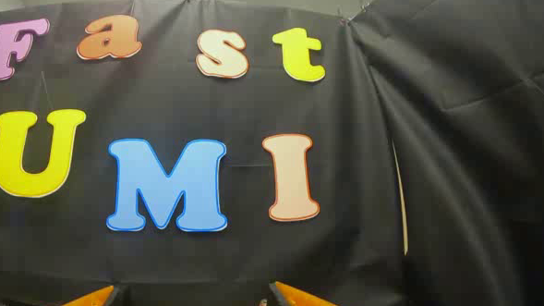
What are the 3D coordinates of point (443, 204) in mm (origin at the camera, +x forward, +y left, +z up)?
(841, -580, -174)

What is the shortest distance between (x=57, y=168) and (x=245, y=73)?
721 mm

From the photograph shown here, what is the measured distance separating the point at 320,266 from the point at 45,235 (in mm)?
848

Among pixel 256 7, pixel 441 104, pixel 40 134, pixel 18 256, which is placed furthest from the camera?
pixel 256 7

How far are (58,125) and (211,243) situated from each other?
2.080ft

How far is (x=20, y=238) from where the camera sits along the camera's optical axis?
0.60 metres

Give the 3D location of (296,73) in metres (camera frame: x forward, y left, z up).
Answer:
(1.089, -0.106, 0.337)

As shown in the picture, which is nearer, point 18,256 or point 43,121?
point 18,256

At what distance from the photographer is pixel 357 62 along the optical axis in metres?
1.19

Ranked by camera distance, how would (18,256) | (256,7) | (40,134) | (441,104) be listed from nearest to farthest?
(18,256) → (40,134) → (441,104) → (256,7)

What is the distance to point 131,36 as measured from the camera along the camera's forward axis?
3.060 ft

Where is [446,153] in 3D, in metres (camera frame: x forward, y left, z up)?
(0.876, -0.602, 0.009)

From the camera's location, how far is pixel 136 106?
33.09 inches

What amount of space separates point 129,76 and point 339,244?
0.93 metres

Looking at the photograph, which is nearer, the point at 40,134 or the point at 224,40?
the point at 40,134

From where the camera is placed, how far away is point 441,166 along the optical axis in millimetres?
878

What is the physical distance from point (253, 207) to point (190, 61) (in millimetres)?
598

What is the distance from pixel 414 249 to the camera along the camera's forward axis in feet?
2.94

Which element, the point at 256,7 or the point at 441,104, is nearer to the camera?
the point at 441,104

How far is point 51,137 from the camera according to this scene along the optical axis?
0.72 meters

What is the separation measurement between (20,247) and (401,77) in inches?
57.93

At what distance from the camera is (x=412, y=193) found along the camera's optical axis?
0.95 m

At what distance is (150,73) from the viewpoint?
897mm
